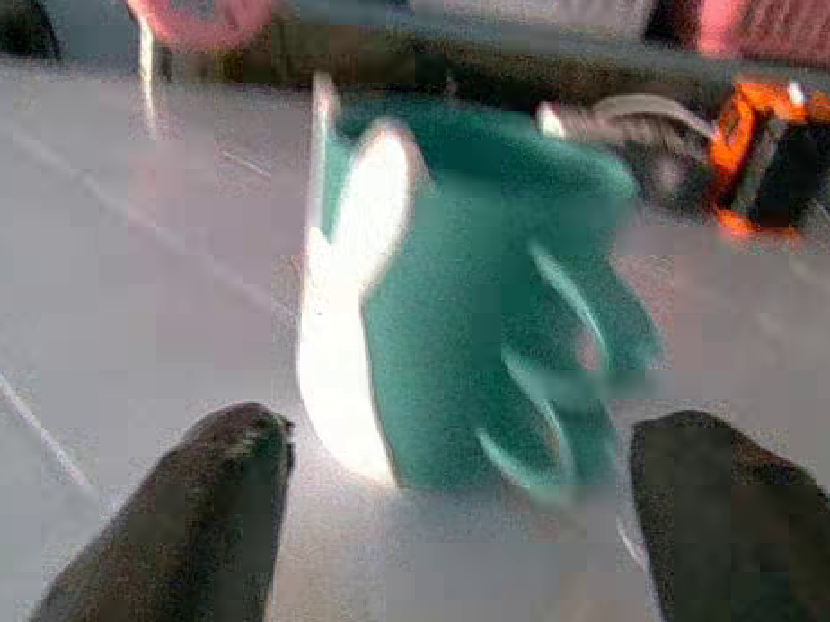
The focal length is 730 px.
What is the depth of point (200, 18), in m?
0.552
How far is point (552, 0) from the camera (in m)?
0.617
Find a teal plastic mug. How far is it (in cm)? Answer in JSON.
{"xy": [460, 277], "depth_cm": 17.1}
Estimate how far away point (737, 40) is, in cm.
64.7
